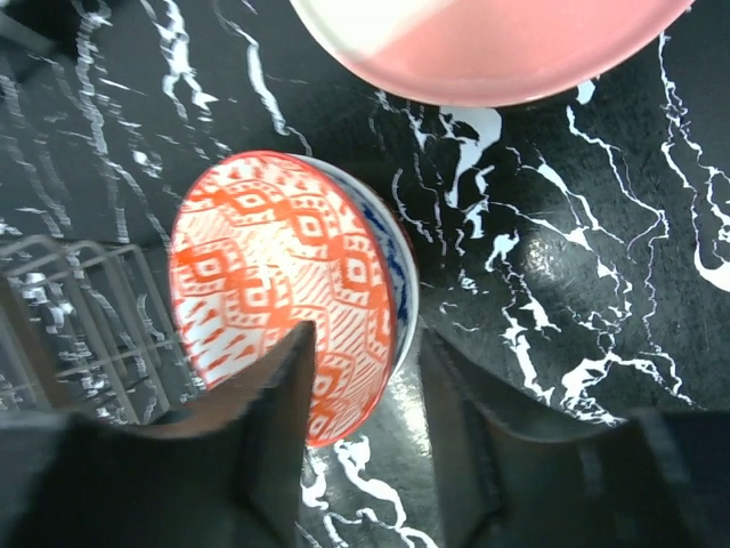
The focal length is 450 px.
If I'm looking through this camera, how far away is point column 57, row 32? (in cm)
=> Around 26.7 cm.
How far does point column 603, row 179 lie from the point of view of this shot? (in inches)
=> Around 8.0 in.
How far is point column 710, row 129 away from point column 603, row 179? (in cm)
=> Around 4.4 cm.
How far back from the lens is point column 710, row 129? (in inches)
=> Around 7.4 in.
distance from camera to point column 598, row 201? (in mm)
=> Around 206 mm.
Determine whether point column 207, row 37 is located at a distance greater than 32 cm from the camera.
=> No.
